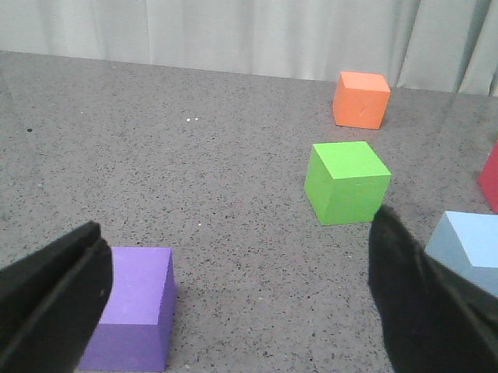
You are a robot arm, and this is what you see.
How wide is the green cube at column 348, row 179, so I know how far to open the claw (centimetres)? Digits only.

9.2

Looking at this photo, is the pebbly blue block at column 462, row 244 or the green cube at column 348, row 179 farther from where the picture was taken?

green cube

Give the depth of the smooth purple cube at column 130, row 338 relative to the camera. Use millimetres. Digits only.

239

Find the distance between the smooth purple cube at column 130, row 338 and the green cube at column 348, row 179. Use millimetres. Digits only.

226

